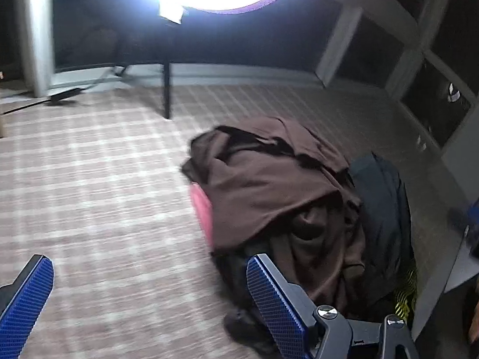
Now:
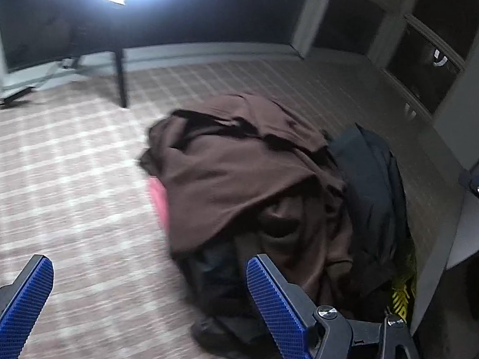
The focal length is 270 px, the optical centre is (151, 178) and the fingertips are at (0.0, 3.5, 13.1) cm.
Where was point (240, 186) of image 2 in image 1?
[276, 195]
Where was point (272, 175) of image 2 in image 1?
[303, 188]
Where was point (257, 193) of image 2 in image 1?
[291, 202]
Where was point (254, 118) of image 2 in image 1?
[290, 139]
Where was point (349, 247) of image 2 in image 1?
[362, 254]
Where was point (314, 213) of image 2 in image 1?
[336, 223]
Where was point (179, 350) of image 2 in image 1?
[212, 338]
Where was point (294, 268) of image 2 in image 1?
[317, 267]
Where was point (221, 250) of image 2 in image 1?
[259, 248]
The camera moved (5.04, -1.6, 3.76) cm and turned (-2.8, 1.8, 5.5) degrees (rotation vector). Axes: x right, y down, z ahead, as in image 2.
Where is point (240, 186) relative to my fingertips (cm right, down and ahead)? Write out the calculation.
Match in image 1: (276, 195)
Lens distortion: too large to triangulate
Estimated depth ≈ 25.5 cm
Right of the camera ≈ 8.7 cm
Down from the camera ≈ 0.7 cm
Offset = (right, down, depth) - fingertips = (8.7, 0.7, 25.5) - (0.0, 3.5, 13.1) = (8.7, -2.8, 12.4) cm
If I closed now, would that point be between the fingertips? no
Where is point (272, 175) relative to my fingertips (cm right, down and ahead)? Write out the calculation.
Match in image 1: (303, 188)
Lens distortion: too large to triangulate
Estimated depth ≈ 24.7 cm
Right of the camera ≈ 11.9 cm
Down from the camera ≈ -0.3 cm
Offset = (right, down, depth) - fingertips = (11.9, -0.3, 24.7) - (0.0, 3.5, 13.1) = (11.9, -3.8, 11.6) cm
If I closed now, would that point be between the fingertips? no
